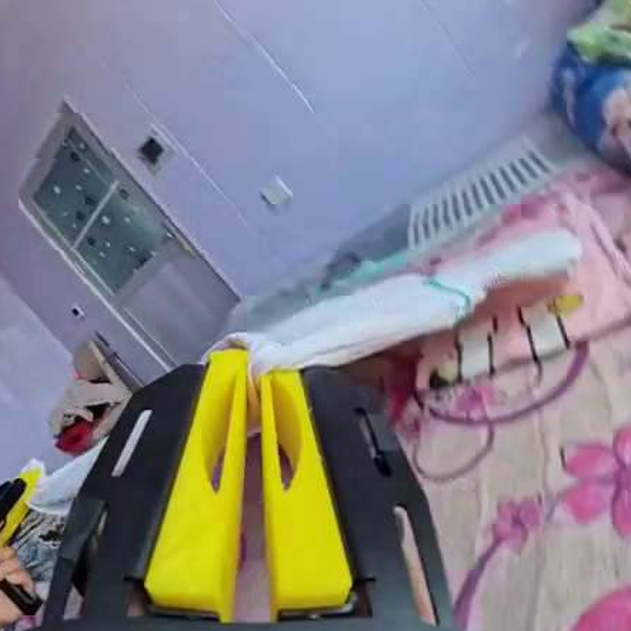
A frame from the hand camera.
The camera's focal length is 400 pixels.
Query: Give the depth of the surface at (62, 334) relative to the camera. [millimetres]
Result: 2651 mm
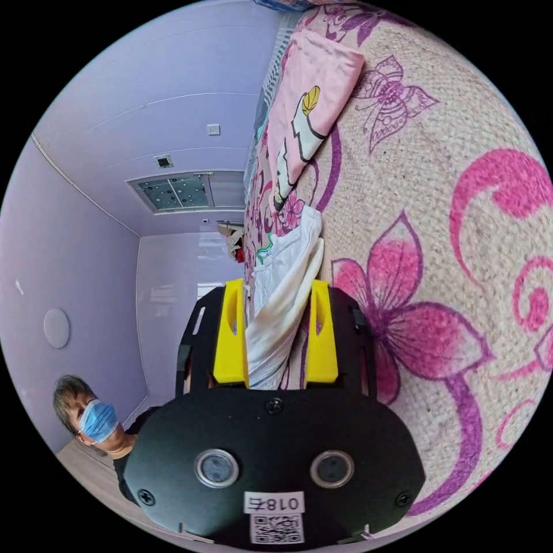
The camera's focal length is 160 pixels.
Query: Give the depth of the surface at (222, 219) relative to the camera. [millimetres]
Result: 2501 mm
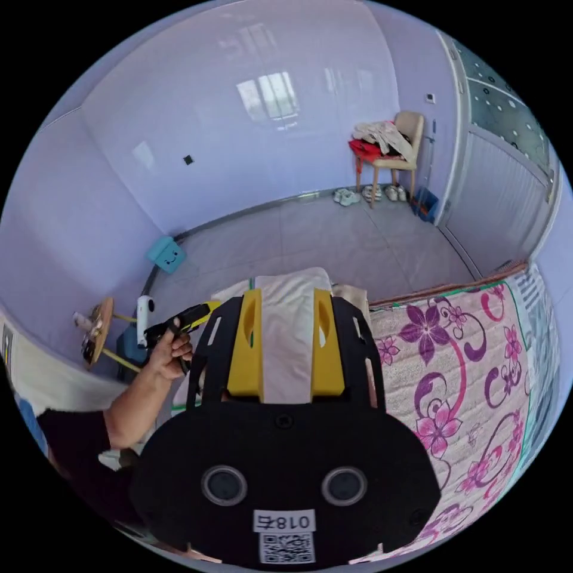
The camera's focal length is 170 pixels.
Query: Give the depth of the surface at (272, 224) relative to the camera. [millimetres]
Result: 1455 mm
